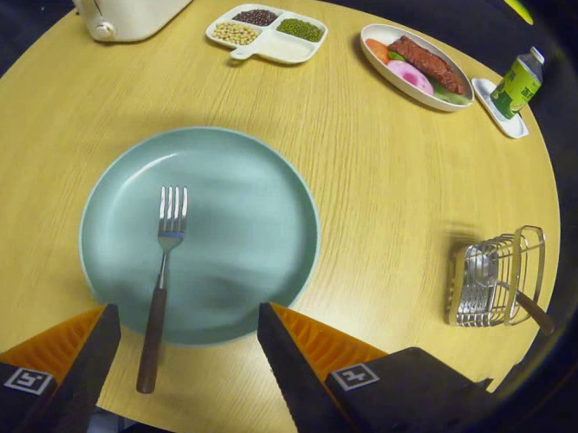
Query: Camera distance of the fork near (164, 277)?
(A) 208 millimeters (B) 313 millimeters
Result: A
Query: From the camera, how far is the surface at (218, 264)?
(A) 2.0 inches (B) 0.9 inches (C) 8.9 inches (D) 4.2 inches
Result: C
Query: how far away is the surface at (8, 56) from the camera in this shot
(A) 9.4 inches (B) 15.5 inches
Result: B
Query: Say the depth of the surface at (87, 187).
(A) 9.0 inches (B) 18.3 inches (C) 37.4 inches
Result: A
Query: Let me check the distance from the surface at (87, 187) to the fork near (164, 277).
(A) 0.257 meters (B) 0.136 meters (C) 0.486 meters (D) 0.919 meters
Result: B
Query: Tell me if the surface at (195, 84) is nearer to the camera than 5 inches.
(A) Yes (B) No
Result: B
